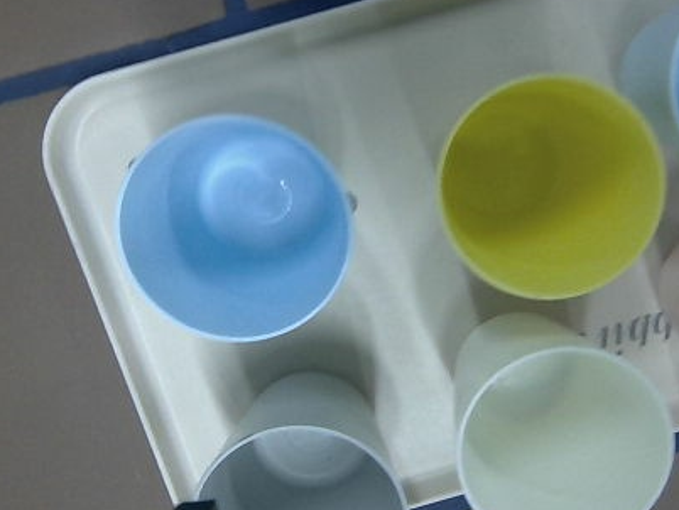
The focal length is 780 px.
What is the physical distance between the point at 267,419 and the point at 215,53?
14.0 cm

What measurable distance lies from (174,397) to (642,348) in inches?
7.78

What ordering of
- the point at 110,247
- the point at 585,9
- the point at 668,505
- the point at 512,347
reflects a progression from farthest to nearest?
the point at 668,505, the point at 110,247, the point at 585,9, the point at 512,347

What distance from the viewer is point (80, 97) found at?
1.010 ft

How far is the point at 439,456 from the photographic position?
33.9cm

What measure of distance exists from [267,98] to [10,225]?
115 millimetres

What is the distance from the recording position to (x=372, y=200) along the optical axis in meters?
0.315

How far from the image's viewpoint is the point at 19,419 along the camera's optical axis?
34.0cm

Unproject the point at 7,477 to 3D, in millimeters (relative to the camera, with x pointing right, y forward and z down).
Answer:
(-140, 345, 94)

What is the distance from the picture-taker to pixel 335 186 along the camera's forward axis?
0.271 metres

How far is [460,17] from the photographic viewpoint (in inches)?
11.86

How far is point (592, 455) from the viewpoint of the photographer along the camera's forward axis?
282mm

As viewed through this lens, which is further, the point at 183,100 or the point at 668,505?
the point at 668,505

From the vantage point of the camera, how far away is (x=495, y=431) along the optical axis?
12.12 inches

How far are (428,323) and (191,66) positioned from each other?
0.139m

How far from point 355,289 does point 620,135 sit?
123 mm

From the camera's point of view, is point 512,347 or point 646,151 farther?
point 512,347

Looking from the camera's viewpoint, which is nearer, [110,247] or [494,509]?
[494,509]

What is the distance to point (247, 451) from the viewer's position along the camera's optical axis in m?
0.330

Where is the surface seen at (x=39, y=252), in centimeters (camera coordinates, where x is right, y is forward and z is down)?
(-12.0, 32.5, -0.1)

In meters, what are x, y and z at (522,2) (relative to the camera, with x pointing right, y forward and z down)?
(0.071, 0.299, -0.099)

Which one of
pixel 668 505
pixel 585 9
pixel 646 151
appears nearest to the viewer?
pixel 646 151

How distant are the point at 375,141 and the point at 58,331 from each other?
0.152 m
